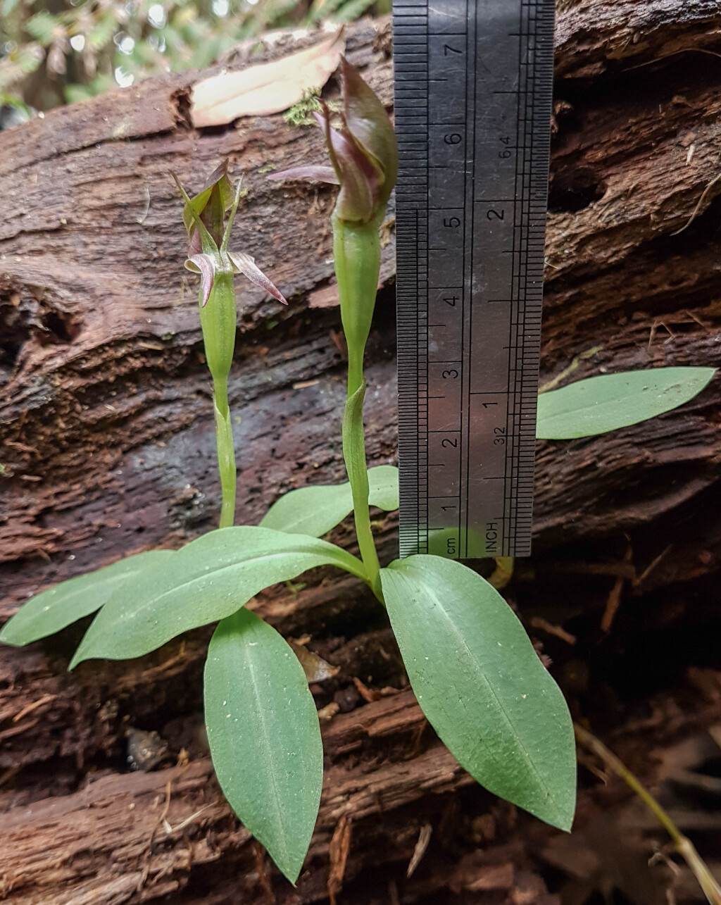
3D dist the oval green leaf at (203, 587) to the green orchid flower at (220, 301) (mm)	44
the purple-tinged flower bud distance to camera (mm)	78
camera depth of the green orchid flower at (220, 301) (mm)	105
distant one of point (717, 341), the oval green leaf at (203, 587)	point (717, 341)
Euclidean the purple-tinged flower bud at (355, 153)–point (717, 341) (mm)	79
Distance (point (705, 673), point (672, 736)) (mm)	18
camera range to point (206, 456) (mm)	133
distance from camera to point (672, 736) (mm)	128
